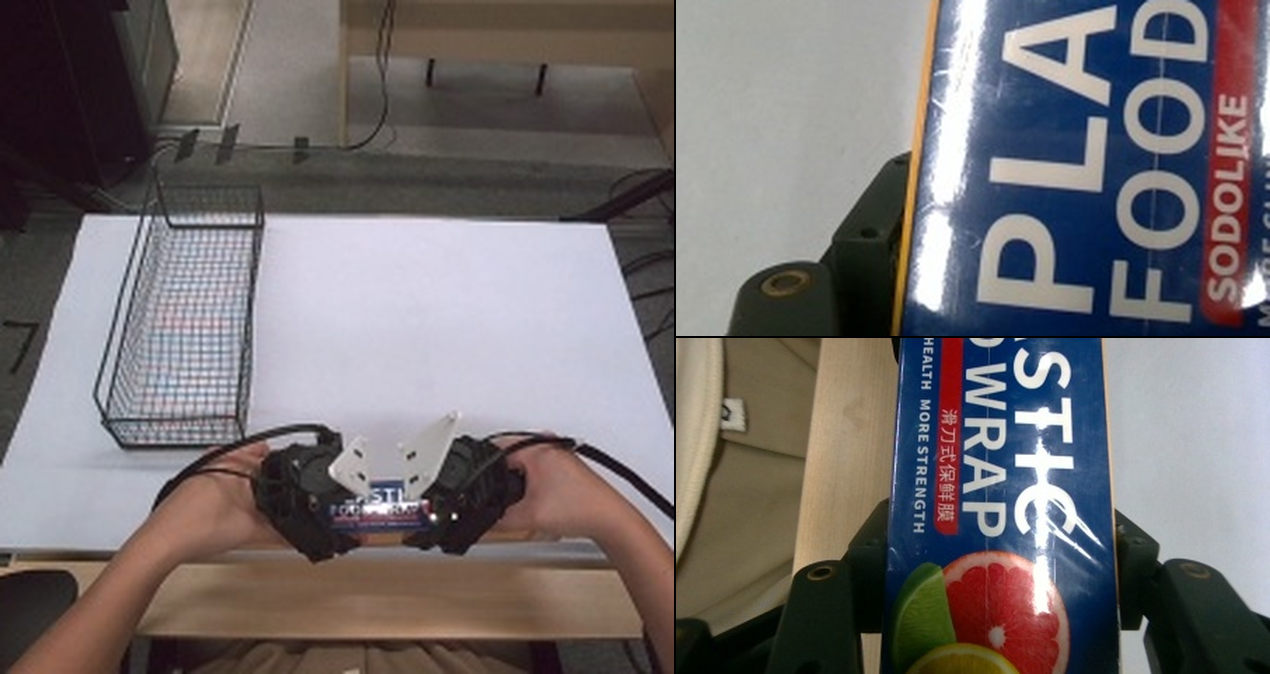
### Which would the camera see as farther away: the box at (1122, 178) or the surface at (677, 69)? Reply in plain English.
Measured from the camera, the farther of the box at (1122, 178) and the surface at (677, 69) is the surface at (677, 69).

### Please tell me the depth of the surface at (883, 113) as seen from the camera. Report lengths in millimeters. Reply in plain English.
In camera coordinates, the surface at (883, 113) has a depth of 158 mm.

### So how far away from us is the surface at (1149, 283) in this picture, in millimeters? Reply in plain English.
The depth of the surface at (1149, 283) is 66 mm.

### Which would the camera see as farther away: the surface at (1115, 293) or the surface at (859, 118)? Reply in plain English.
From the camera's viewpoint, the farther of the surface at (1115, 293) and the surface at (859, 118) is the surface at (859, 118).

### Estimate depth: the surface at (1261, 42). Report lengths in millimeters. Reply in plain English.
The camera sees the surface at (1261, 42) at a depth of 67 mm.

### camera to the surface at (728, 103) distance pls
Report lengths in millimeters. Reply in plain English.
The distance between the lens and the surface at (728, 103) is 162 mm.

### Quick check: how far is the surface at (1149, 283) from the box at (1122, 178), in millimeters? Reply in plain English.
The estimated distance from the box at (1122, 178) to the surface at (1149, 283) is 14 mm.

